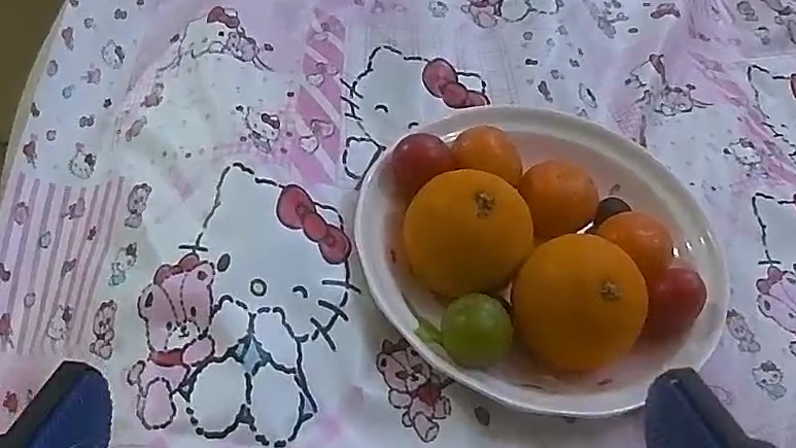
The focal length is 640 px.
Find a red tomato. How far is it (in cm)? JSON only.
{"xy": [678, 298], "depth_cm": 27.7}
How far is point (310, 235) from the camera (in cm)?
29.6
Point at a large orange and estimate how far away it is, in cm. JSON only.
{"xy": [580, 293], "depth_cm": 25.7}
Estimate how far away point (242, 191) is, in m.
0.303
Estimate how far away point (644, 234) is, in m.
0.301
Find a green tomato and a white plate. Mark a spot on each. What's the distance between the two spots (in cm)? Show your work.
Green tomato: at (477, 335), depth ≈ 25.6 cm
White plate: at (620, 167), depth ≈ 36.0 cm
Gap across the image ≈ 12.8 cm
Depth gap = 36.0 - 25.6 = 10.4 cm
Total distance = sqrt(gap across the image^2 + depth gap^2) = sqrt(12.8^2 + 10.4^2) = 16.5 cm
